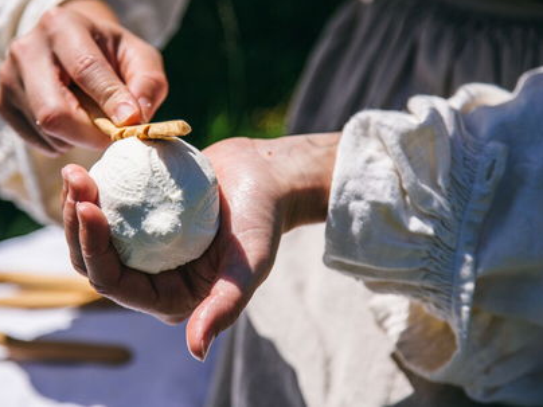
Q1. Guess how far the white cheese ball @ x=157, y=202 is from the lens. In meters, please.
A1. 0.643 meters.

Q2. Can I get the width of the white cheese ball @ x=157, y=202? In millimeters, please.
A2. 75 millimeters.

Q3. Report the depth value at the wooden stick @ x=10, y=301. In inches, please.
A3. 38.2 inches.

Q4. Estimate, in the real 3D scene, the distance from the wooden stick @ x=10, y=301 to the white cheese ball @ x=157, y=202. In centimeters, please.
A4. 36.7 centimeters.

